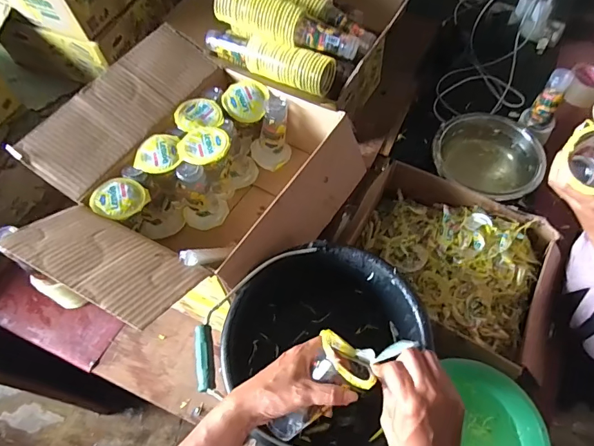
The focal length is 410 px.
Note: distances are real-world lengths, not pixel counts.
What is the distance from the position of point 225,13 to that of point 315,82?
216 mm

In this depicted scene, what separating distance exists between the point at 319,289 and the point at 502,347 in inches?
12.81

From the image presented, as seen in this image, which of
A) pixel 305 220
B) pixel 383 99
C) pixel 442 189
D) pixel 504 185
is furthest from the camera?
pixel 383 99

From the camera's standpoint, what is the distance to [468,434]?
64.2cm

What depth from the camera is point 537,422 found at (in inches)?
22.54

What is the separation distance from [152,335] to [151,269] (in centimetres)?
29.9

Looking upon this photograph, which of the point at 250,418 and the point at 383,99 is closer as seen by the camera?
the point at 250,418

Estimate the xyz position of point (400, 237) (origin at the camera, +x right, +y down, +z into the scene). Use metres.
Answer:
(0.185, 0.027, 0.726)

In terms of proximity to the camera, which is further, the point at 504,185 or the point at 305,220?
the point at 504,185

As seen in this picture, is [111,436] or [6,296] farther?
[111,436]

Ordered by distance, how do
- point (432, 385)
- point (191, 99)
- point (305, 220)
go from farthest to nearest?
point (191, 99)
point (305, 220)
point (432, 385)

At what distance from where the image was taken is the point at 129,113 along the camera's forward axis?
26.49 inches

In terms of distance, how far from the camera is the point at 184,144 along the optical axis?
0.655 metres

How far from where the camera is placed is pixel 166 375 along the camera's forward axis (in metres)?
0.722

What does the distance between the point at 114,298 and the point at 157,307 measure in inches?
1.97

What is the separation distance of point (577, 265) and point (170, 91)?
2.390 ft

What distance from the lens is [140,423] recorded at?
130.7 centimetres

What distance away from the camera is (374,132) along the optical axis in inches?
38.56

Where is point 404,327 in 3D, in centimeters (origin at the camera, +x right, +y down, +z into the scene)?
(15.3, 14.8, 56.5)

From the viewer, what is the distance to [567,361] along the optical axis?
70.2 centimetres

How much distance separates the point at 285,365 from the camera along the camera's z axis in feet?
1.414

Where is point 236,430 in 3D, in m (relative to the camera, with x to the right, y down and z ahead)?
(-0.061, 0.210, 0.406)

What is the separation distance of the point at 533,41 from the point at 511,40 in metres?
0.059
